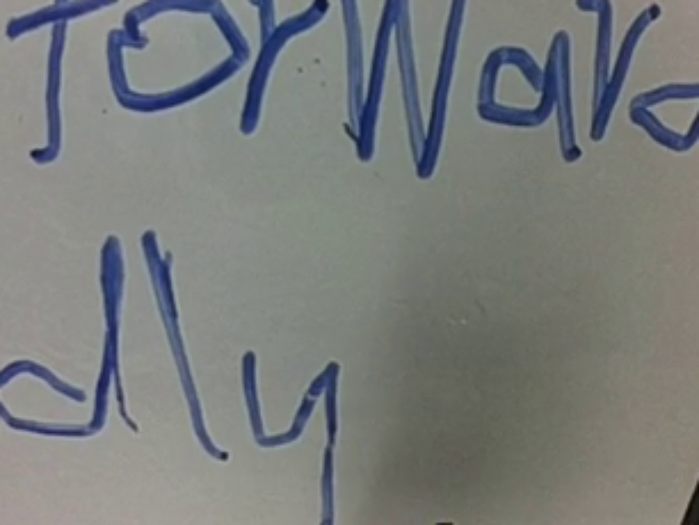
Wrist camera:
camera-to-spot at pixel <110, 503> distance (meters) ... 0.19
Euclidean distance the spot at pixel <1, 195> to the spot at pixel <654, 69> (meters) ... 0.12
distance the spot at pixel <398, 270> to the spot at pixel <14, 222> (meters) ... 0.08
the spot at pixel <140, 138> distance from the spot at pixel <110, 503> (meters) ... 0.10
the spot at pixel <14, 222> camera range (meters) ... 0.15
farther object (the spot at pixel <288, 14> | the spot at pixel <398, 270>) ... spot at pixel <398, 270>
depth reading for the spot at pixel <140, 138> (meters) ... 0.14
